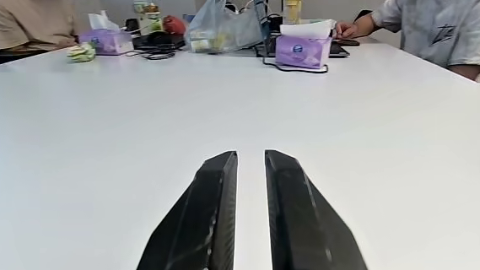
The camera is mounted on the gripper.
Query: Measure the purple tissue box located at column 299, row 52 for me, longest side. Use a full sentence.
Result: From one end to the other, the purple tissue box located at column 299, row 52 is roughly 5.2 inches.
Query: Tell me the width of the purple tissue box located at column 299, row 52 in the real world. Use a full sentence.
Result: In reality, the purple tissue box located at column 299, row 52 is 2.7 inches wide.
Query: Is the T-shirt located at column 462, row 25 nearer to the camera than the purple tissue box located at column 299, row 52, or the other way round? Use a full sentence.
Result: Weighing the purple tissue box located at column 299, row 52 against the T-shirt located at column 462, row 25 for camera distance, the nearer is the purple tissue box.
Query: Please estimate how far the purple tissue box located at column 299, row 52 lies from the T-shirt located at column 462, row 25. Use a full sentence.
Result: The estimated distance from the T-shirt located at column 462, row 25 to the purple tissue box located at column 299, row 52 is 22.2 inches.
